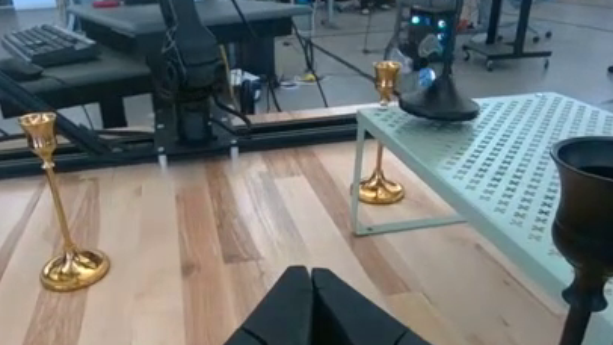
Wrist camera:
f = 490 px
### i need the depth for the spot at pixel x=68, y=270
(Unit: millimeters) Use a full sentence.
Relative to the camera, the spot at pixel x=68, y=270 sits at a depth of 453 millimeters.

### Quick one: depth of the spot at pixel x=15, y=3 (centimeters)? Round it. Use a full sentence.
The spot at pixel x=15, y=3 lies at roughly 417 centimeters from the camera.

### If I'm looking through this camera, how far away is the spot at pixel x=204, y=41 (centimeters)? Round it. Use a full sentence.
Looking through the camera, the spot at pixel x=204, y=41 is about 67 centimeters away.

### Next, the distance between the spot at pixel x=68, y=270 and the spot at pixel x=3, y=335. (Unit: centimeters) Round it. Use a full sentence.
A string stretched from the spot at pixel x=68, y=270 to the spot at pixel x=3, y=335 would measure 8 centimeters.

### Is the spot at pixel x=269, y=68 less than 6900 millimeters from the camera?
Yes.

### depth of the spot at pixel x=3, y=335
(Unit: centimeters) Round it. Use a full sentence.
From where the picture was taken, the spot at pixel x=3, y=335 is about 38 centimeters away.

